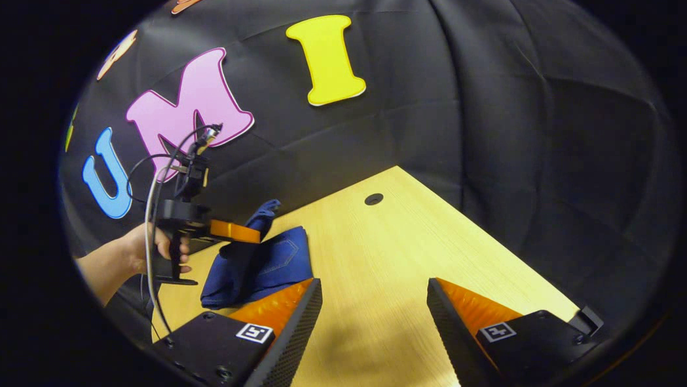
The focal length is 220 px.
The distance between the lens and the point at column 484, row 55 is 13.1 inches.
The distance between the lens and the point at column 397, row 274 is 13.1 inches.
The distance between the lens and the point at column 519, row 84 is 12.1 inches.
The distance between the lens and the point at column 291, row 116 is 20.6 inches.
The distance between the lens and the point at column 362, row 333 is 9.9 inches.
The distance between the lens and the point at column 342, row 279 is 14.7 inches.
